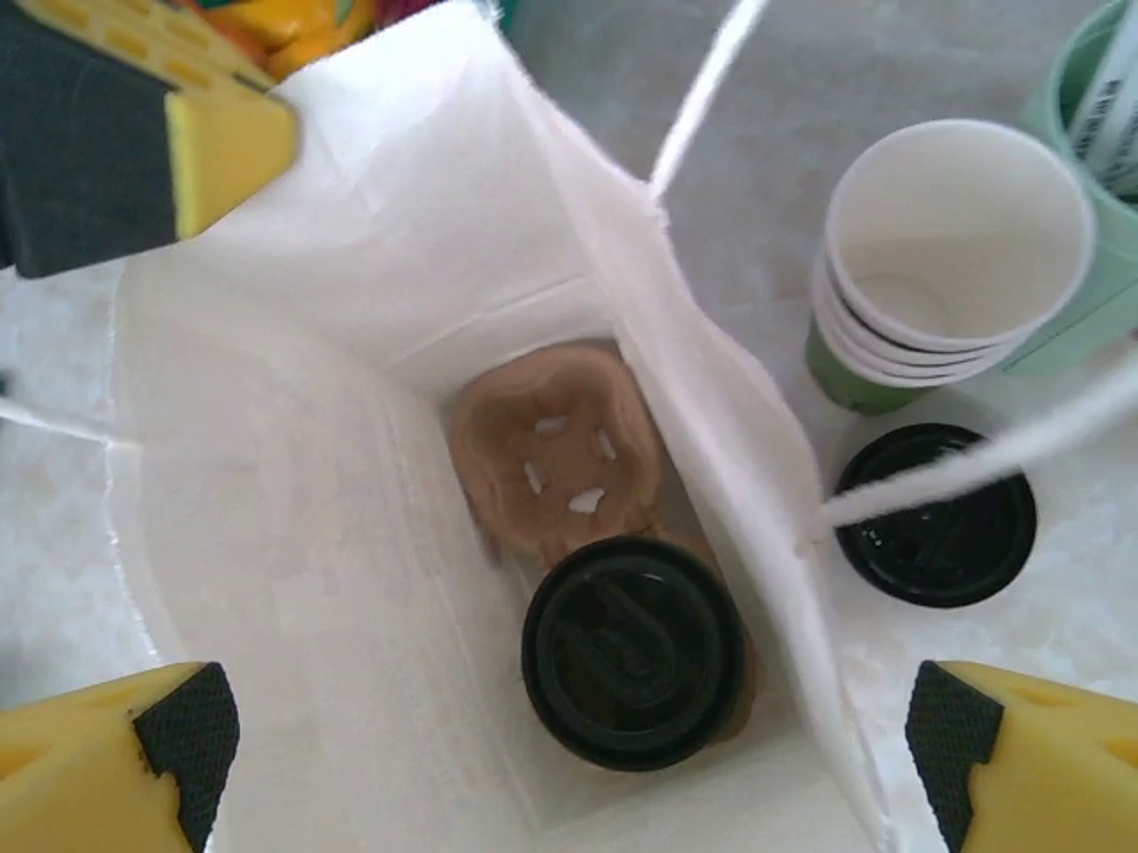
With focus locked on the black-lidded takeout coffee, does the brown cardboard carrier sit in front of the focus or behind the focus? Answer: behind the focus
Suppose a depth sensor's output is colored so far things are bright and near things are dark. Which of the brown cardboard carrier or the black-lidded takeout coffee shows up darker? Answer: the black-lidded takeout coffee
